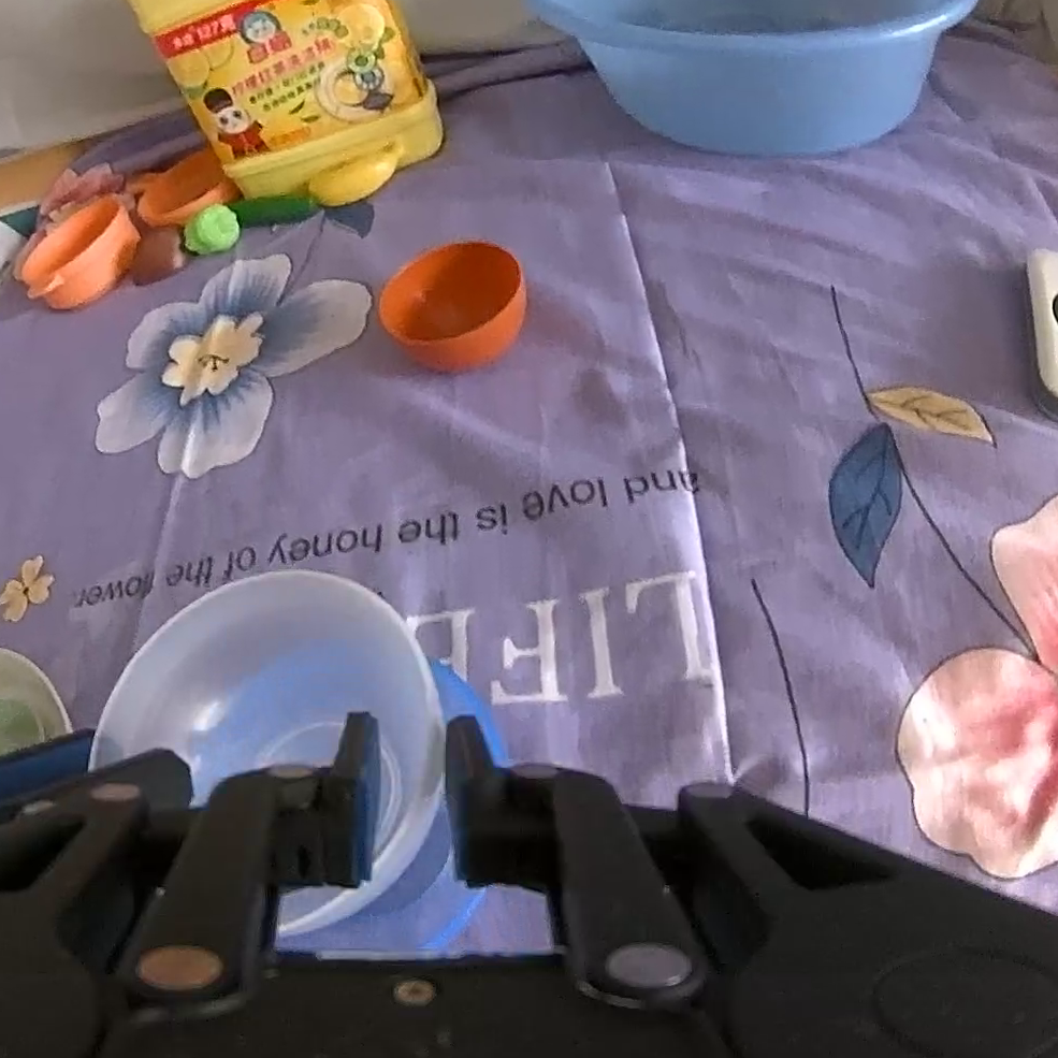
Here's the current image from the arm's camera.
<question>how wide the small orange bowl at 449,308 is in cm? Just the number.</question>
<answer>6.6</answer>
